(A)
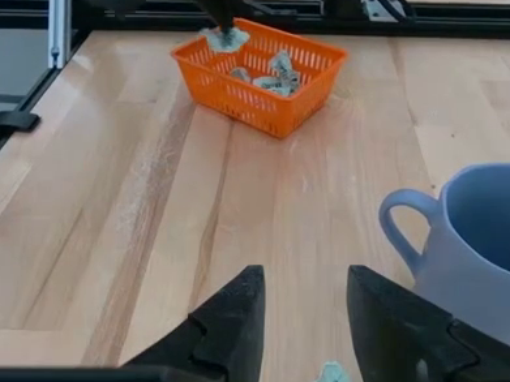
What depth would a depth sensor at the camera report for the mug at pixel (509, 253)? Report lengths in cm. The camera is 26.4 centimeters from the mug at pixel (509, 253).
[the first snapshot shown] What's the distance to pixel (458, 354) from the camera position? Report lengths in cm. Pixel (458, 354) sits about 6.1 centimeters away.
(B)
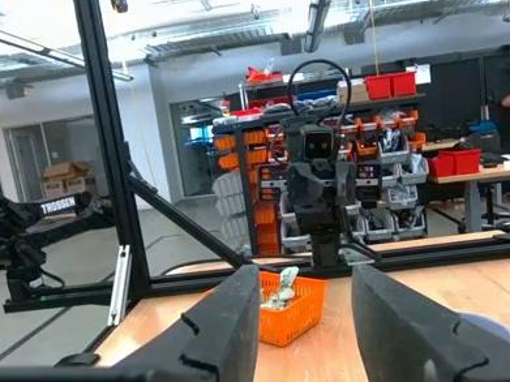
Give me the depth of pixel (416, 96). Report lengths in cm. The camera is 220.2 centimeters from pixel (416, 96).
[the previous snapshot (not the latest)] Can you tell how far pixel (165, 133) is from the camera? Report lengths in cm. I'd estimate 43.8 centimeters.
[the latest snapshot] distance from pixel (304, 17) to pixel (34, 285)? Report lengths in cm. 468.8 centimeters
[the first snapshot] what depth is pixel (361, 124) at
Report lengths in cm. 44.5 centimeters, roughly.
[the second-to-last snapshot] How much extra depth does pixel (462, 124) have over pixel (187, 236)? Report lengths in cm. It's 10.3 centimeters farther away.
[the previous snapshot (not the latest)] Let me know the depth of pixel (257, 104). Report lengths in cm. Its depth is about 40.9 centimeters.
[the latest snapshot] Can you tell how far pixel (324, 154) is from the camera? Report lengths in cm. Depth: 64.4 centimeters.
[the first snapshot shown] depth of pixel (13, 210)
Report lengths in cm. About 36.4 centimeters.
